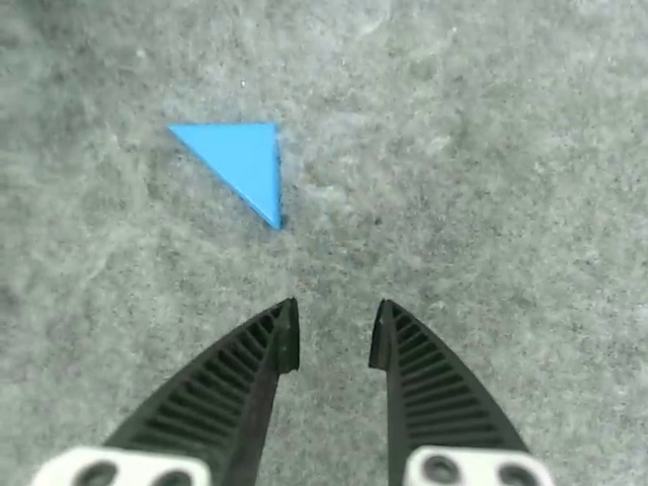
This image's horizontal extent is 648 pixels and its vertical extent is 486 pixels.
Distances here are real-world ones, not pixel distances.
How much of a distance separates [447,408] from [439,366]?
0.53 inches

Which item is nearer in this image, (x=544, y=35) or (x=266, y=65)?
(x=266, y=65)

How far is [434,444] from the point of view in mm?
83

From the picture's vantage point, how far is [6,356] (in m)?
0.137

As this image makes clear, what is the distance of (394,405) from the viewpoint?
93 mm

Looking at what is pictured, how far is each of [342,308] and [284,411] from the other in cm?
3.9

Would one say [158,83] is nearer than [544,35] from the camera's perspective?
Yes

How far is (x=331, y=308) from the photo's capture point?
157 mm

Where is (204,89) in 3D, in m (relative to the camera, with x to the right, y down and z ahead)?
(-0.044, -0.052, 0.153)

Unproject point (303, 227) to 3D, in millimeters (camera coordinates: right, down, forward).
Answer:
(-11, -6, 156)

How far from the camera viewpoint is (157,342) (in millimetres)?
145

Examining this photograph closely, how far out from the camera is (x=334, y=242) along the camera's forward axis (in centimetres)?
15.8

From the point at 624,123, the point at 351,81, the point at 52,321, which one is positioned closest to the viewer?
the point at 52,321

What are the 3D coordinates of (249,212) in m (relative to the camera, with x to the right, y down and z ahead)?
(-0.028, -0.011, 0.153)

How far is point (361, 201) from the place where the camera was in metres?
0.160

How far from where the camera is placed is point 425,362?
0.106 m

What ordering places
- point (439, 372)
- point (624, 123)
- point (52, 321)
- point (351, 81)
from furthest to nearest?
point (624, 123) > point (351, 81) > point (52, 321) > point (439, 372)

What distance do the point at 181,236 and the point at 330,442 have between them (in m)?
0.085

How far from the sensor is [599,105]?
0.181 meters

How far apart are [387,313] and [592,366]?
101 mm

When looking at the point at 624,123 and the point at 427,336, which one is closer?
the point at 427,336

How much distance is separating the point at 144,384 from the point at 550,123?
0.564 feet

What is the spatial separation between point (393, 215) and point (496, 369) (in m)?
0.068
